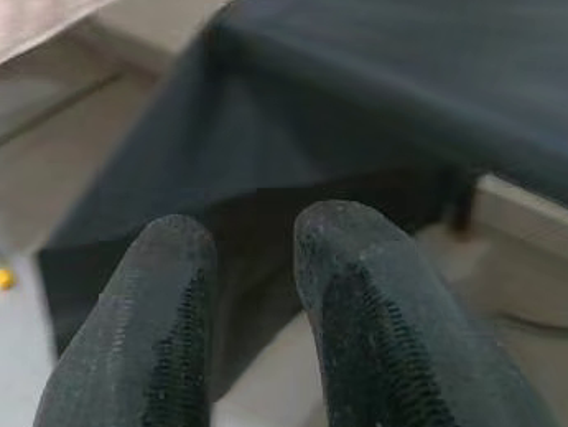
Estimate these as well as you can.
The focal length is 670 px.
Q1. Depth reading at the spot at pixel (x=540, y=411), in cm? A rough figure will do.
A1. 7

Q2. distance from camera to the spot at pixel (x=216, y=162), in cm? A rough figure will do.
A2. 29

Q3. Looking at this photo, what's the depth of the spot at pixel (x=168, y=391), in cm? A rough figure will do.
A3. 6

